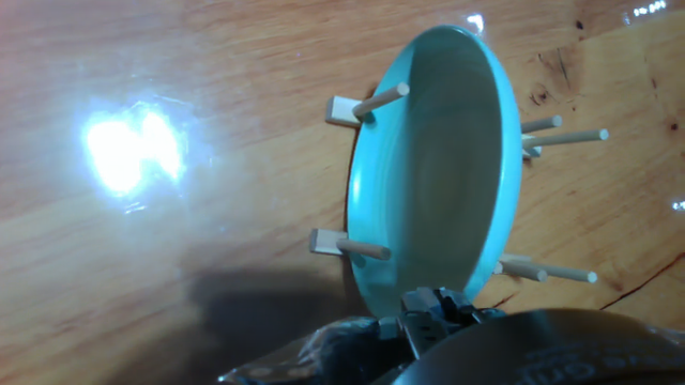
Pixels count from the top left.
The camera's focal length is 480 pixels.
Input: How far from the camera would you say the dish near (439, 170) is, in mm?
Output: 342 mm, roughly.
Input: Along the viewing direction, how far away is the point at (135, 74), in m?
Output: Looks like 0.367 m.
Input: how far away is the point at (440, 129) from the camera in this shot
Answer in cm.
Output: Looks like 34.6 cm.
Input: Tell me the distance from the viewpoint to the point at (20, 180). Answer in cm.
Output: The point at (20, 180) sits about 34.1 cm away.
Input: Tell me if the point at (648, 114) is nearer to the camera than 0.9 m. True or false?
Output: True.
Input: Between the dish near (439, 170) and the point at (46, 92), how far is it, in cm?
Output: Around 28.5 cm.
